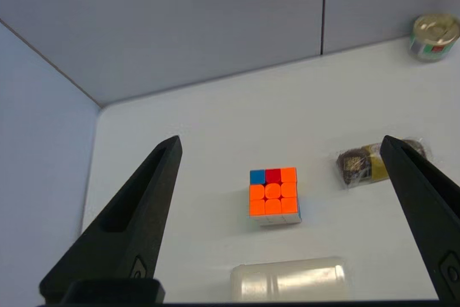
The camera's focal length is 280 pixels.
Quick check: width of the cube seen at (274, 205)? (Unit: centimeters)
5.5 cm

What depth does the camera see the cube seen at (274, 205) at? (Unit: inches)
12.3 in

